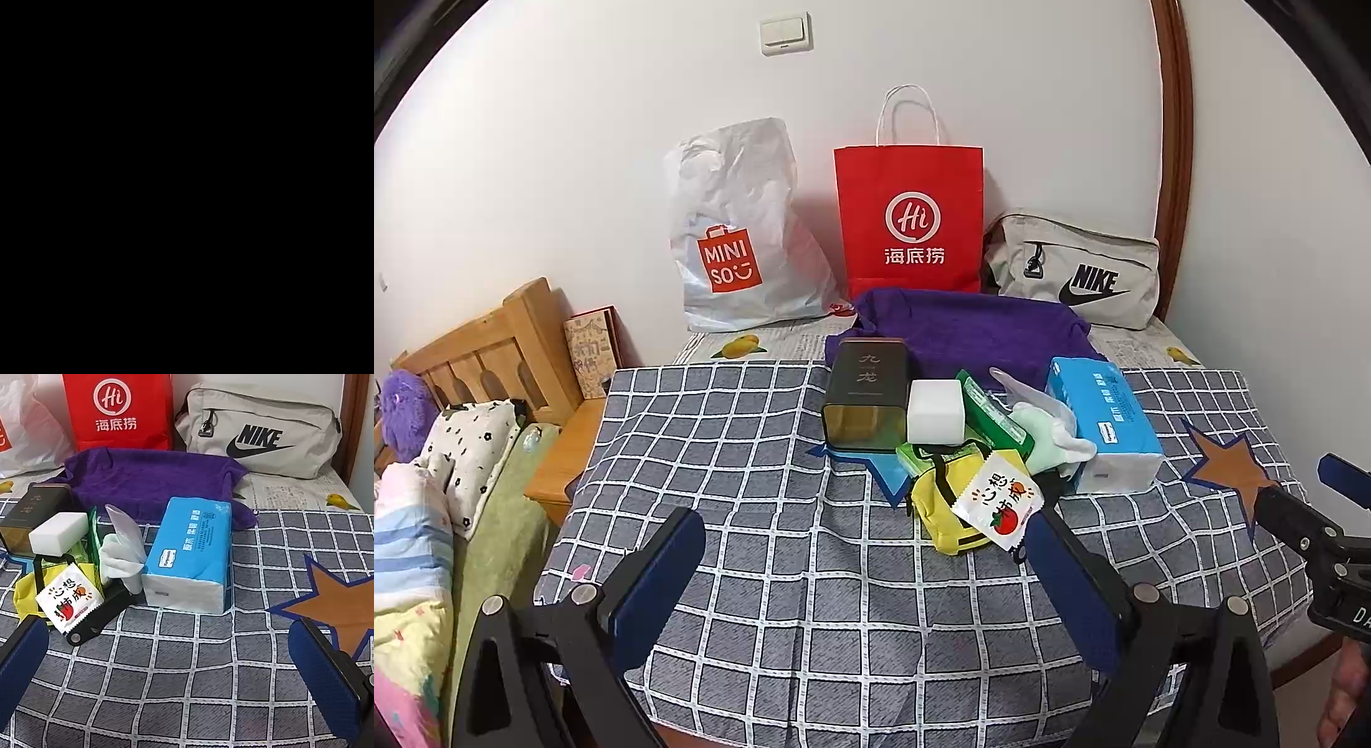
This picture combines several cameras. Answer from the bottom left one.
How wide does the hand have to open to take the tissue pack near (190,555) in inches? 3.6
Estimate the camera's range to the tissue pack near (190,555). Give it in inches. 12.2
